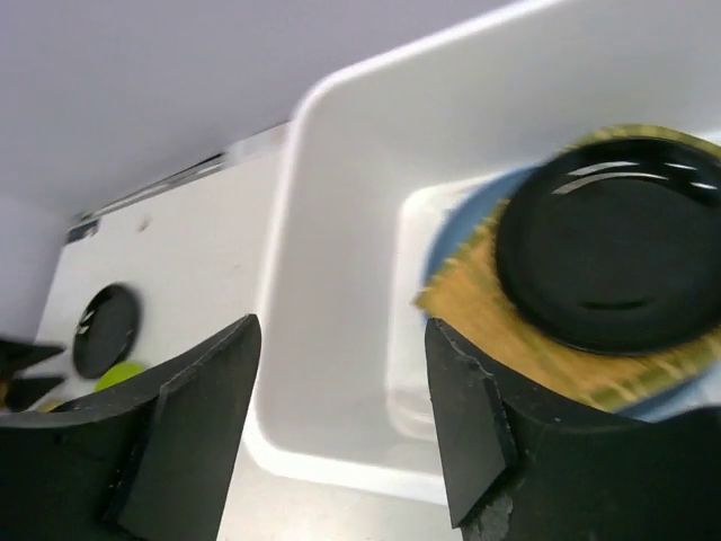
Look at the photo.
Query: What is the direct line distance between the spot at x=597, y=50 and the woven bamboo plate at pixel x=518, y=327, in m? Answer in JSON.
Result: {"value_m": 0.184}
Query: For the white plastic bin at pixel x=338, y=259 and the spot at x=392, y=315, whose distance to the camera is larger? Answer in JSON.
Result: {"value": "spot at x=392, y=315"}
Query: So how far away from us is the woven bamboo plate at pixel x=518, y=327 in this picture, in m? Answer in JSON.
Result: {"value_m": 0.286}
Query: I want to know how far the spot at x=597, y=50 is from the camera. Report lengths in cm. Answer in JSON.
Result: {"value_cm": 27.8}
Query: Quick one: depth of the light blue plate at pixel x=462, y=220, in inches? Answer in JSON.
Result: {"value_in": 14.0}
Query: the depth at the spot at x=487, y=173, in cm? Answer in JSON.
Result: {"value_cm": 40.1}
